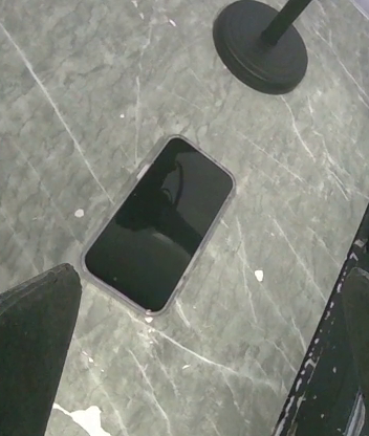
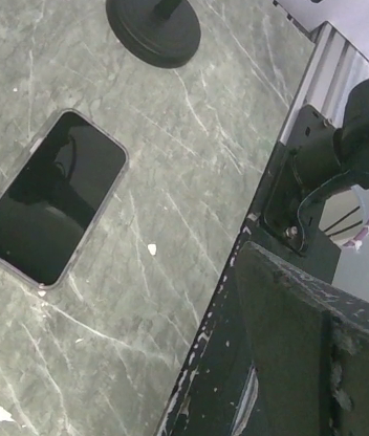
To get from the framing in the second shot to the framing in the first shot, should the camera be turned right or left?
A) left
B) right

A

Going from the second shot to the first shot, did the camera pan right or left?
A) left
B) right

A

